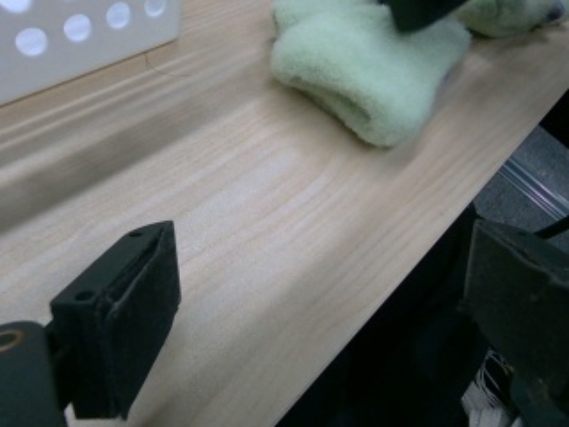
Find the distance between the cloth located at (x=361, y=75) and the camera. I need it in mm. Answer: I'd say 151 millimeters.
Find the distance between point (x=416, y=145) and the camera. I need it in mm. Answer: I'd say 175 millimeters.
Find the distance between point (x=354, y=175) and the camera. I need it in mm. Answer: I'd say 157 millimeters.
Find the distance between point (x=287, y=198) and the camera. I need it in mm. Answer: I'd say 144 millimeters.
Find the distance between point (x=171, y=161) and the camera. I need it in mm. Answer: I'd say 140 millimeters.
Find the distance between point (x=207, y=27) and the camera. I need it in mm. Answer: I'd say 180 millimeters.
